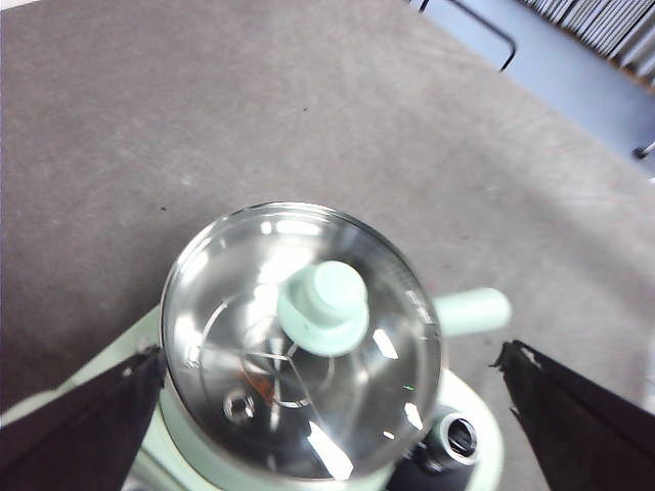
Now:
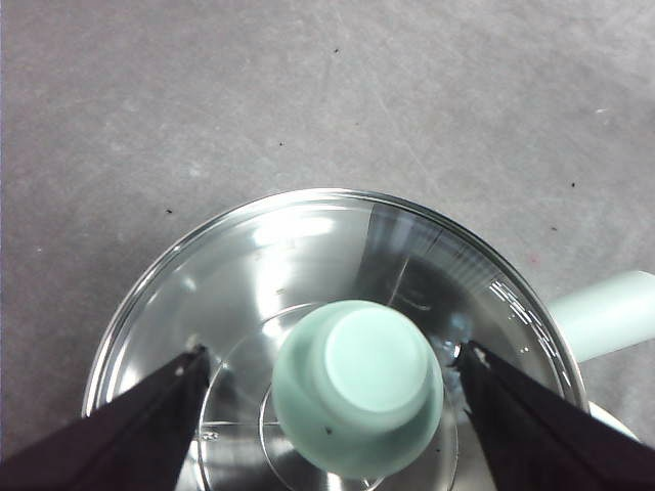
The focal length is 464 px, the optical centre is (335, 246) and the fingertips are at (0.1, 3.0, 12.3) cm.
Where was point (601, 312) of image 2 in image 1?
[462, 307]
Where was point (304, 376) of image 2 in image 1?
[296, 298]
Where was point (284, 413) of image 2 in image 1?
[280, 319]
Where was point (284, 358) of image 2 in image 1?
[282, 290]
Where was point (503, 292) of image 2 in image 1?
[405, 283]
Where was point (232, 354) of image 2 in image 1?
[229, 302]
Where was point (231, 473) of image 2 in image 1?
[219, 375]
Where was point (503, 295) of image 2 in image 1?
[405, 285]
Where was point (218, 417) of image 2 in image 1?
[216, 338]
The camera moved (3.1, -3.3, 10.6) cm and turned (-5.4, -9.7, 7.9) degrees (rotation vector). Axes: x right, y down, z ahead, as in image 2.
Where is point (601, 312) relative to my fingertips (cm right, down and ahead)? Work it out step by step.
In image 1: (462, 307)
Lens distortion: small
Without the rotation = (462, 307) rotated by (5.4, 9.7, -7.9) degrees = (555, 241)
Disparity in y = 241 - 312 = -71 px
Pixels from centre = 241 - 246 = -5 px
Depth = (focal length * move down - pixels from centre * move ahead) / disparity = (464 * (-3.3) - (-5) * 10.6) / (-71) = (-1531.2 - (-53)) / (-71) = -1478.2 / (-71) = 20.8 cm
Right of the camera = (x - centre x) * depth / focal length = (601 - 335) * 20.8 / 464 = 11.9 cm
Down from the camera = (y - centre y) * depth / focal length = (312 - 246) * 20.8 / 464 = 3.0 cm
From the fingertips = (right, down, depth) - fingertips = (11.9, 3.0, 20.8) - (0.1, 3.0, 12.3) = (11.8, 0.0, 8.5) cm
Between the fingers? no
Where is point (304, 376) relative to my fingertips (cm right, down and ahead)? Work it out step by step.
In image 1: (296, 298)
Lens distortion: small
Without the rotation = (296, 298) rotated by (5.4, 9.7, -7.9) degrees = (379, 254)
Disparity in y = 254 - 376 = -122 px
Pixels from centre = 254 - 246 = 8 px
Depth = (focal length * move down - pixels from centre * move ahead) / disparity = (464 * (-3.3) - 8 * 10.6) / (-122) = (-1531.2 - 84.8) / (-122) = -1616 / (-122) = 13.2 cm
Right of the camera = (x - centre x) * depth / focal length = (304 - 335) * 13.2 / 464 = -0.9 cm
Down from the camera = (y - centre y) * depth / focal length = (376 - 246) * 13.2 / 464 = 3.7 cm
From the fingertips = (right, down, depth) - fingertips = (-0.9, 3.7, 13.2) - (0.1, 3.0, 12.3) = (-1.0, 0.7, 0.9) cm
Between the fingers? maybe
